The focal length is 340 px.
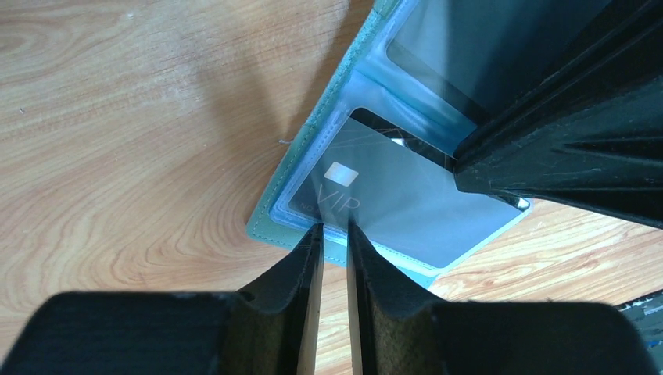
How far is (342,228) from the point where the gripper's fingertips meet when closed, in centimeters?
0.6

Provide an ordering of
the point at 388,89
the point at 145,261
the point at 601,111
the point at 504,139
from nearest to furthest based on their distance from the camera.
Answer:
the point at 601,111
the point at 504,139
the point at 388,89
the point at 145,261

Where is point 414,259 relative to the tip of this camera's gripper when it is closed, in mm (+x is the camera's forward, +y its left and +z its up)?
(16, -39, -16)

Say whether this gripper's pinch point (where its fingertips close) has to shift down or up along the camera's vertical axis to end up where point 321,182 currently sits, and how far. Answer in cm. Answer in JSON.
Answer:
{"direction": "up", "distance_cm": 2.1}

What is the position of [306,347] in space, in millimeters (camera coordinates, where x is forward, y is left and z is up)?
(71, 7, -33)

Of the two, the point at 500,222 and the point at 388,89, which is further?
the point at 500,222

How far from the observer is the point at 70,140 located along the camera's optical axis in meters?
0.116

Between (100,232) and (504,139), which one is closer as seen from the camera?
(504,139)

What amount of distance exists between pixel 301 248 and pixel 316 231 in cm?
2.1

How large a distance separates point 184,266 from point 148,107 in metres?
0.072

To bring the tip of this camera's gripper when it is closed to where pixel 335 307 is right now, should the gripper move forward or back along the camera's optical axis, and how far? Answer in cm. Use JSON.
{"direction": "forward", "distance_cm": 3.5}

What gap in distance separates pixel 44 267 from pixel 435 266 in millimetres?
171

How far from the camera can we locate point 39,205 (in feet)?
0.408

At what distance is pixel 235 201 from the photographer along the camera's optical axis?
0.141 metres

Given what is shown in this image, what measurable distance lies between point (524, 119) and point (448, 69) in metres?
0.041

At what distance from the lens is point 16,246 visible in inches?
5.12

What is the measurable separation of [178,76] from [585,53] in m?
0.120

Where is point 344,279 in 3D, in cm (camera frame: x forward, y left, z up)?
(17.6, -0.4, -4.6)

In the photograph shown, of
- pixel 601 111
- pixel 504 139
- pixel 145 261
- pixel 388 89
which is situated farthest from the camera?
pixel 145 261

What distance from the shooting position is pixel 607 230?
0.664 feet

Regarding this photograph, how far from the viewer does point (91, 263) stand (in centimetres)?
14.1

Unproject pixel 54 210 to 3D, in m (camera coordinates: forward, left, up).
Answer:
(0.126, 0.107, -0.007)

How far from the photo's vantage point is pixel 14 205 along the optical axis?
0.122 metres

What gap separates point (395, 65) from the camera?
12.1cm

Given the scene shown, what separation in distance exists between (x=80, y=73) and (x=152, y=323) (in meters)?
0.112

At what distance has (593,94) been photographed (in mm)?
76
